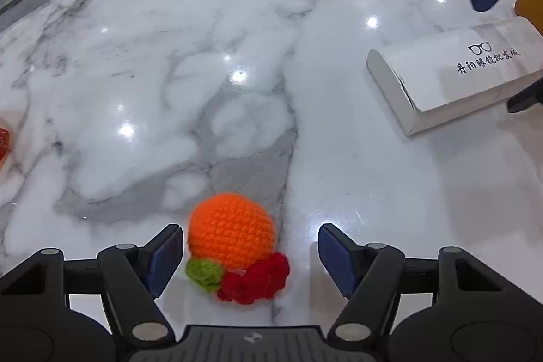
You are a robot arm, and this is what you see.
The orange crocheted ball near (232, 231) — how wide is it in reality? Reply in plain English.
The width across the orange crocheted ball near (232, 231) works out to 4 centimeters.
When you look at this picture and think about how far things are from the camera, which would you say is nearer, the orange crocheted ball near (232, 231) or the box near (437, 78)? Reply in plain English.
Of the orange crocheted ball near (232, 231) and the box near (437, 78), the one in front from the camera's view is the orange crocheted ball.
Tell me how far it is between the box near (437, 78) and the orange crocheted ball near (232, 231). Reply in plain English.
The straight-line distance between the box near (437, 78) and the orange crocheted ball near (232, 231) is 14 centimeters.
